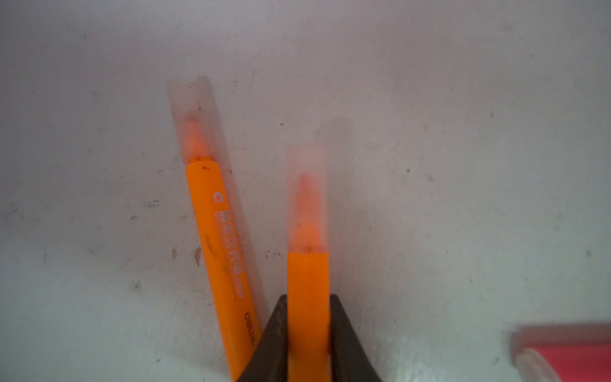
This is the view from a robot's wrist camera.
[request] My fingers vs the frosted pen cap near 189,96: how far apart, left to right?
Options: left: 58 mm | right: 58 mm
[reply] left: 58 mm
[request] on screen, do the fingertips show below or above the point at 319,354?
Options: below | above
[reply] above
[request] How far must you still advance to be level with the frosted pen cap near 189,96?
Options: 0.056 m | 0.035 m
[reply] 0.056 m
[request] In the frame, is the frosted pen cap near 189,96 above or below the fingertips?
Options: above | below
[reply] above
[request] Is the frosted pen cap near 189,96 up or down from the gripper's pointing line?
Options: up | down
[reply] up
